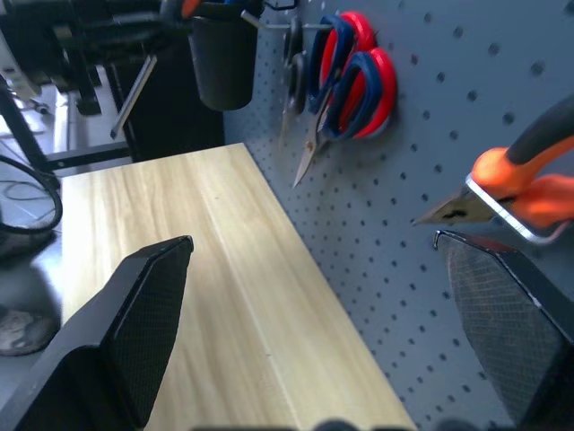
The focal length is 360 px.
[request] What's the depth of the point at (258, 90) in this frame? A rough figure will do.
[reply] 49 cm
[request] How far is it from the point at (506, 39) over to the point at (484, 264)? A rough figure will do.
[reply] 13 cm
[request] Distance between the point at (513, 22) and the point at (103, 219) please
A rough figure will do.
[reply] 49 cm
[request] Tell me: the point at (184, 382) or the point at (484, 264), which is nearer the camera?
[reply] the point at (484, 264)
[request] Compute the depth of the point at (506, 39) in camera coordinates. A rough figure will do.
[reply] 16 cm
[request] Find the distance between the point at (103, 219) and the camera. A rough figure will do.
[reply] 48 cm
